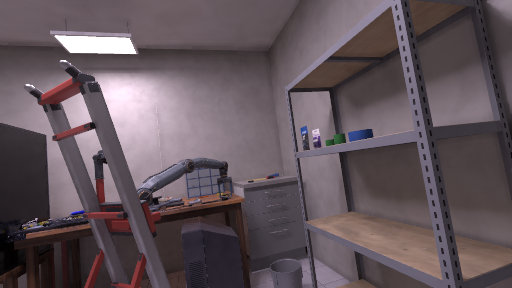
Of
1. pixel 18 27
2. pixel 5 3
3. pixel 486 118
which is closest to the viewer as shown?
pixel 486 118

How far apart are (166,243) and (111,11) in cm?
233.0

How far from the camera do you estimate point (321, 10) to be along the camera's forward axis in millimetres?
1933

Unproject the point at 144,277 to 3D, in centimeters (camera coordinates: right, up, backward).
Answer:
(-117.0, -140.1, -244.2)

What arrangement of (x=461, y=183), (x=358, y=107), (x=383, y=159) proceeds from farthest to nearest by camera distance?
(x=358, y=107) → (x=383, y=159) → (x=461, y=183)

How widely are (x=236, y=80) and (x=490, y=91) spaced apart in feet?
8.048

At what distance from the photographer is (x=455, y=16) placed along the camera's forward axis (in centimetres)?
101.2

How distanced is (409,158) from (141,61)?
2788 mm

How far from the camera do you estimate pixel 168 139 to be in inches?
105.21

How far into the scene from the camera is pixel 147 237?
1.196 metres

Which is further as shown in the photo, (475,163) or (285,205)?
(285,205)

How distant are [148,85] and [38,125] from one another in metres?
1.122

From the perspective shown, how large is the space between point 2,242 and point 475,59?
2765mm

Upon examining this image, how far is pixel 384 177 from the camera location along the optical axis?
1.474m

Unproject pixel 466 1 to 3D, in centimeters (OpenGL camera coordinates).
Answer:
(82.1, 55.6, -90.8)

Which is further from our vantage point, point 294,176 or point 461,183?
point 294,176

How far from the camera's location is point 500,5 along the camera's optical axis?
877 mm

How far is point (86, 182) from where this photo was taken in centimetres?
132.9

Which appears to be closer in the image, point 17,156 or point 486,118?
point 486,118

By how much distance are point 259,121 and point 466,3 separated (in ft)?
7.392

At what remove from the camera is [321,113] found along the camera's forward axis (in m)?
2.075

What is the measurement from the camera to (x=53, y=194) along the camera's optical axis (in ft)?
7.583

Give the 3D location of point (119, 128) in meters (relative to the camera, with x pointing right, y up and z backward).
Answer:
(-1.493, 0.170, -2.546)
